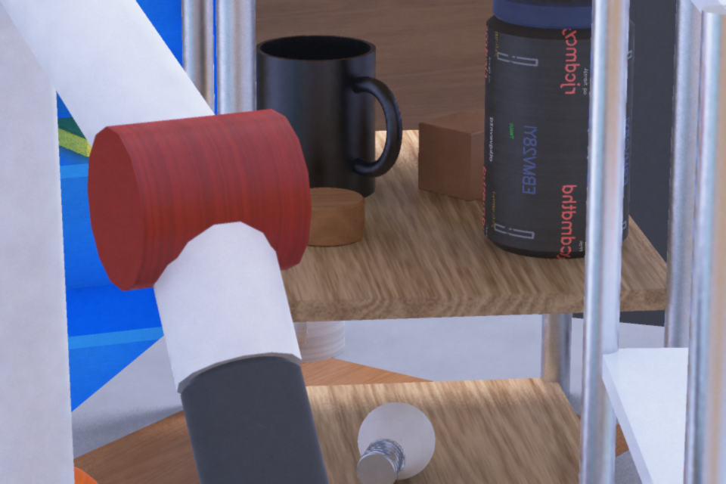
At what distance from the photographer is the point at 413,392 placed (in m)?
1.886

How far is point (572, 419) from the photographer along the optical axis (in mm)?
1835

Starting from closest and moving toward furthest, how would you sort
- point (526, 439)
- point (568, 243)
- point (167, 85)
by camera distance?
1. point (167, 85)
2. point (568, 243)
3. point (526, 439)

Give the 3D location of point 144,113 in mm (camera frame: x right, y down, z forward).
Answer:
(-81, -48, 1009)

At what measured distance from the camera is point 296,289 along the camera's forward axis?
59.34 inches

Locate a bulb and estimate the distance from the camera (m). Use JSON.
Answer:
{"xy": [394, 444], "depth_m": 1.689}

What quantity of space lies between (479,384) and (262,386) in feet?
3.125

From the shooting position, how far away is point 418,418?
171.1 cm

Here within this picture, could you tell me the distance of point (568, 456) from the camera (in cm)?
176.8

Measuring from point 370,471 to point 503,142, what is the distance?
0.244 meters

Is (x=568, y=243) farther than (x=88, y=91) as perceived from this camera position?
Yes

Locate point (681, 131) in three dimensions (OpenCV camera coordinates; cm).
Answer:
(17.3, -6.0, 147.8)

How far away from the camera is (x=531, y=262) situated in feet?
5.108

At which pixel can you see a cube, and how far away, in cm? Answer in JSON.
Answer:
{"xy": [452, 155], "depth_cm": 168.2}

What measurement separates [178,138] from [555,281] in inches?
22.52

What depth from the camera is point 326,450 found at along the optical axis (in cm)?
177.7

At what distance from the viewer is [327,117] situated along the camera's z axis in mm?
1658

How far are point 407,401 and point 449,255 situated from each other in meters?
0.314

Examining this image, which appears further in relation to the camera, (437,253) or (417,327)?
(417,327)
